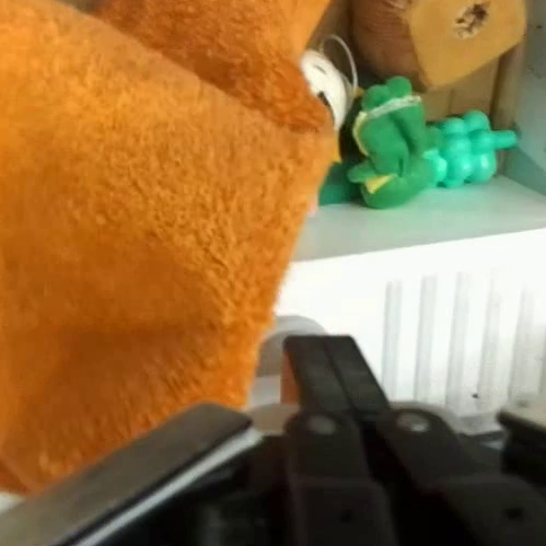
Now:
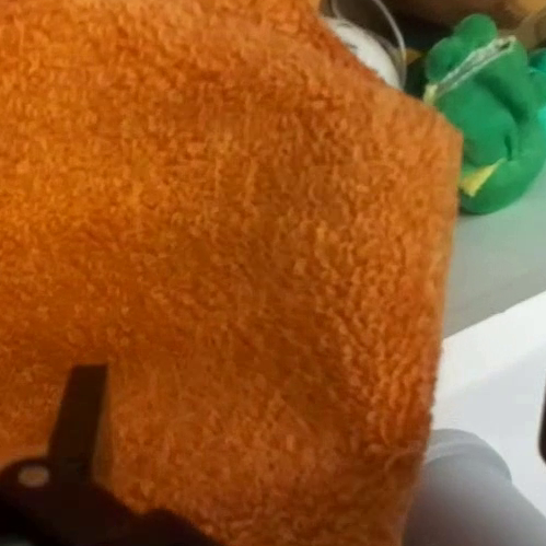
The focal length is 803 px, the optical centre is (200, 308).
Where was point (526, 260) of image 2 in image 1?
[387, 234]
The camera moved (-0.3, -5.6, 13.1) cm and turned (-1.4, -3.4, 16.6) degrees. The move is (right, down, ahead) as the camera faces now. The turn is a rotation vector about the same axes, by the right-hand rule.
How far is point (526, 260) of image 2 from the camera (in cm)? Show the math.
Same point in image 1: (387, 234)
Lens distortion: small
Corrected for the turn = (387, 234) rotated by (1.4, 3.4, -16.6) degrees = (406, 155)
Parallax in x = 406 − 526 = -120 px
Pixels from centre = 406 − 200 = 206 px
Depth = (focal length × move right − pixels from centre × move ahead) / parallax = (803 × (-0.3) − 206 × 13.1) / (-120) = (-240.9 − 2698.6) / (-120) = -2939.5 / (-120) = 24.5 cm
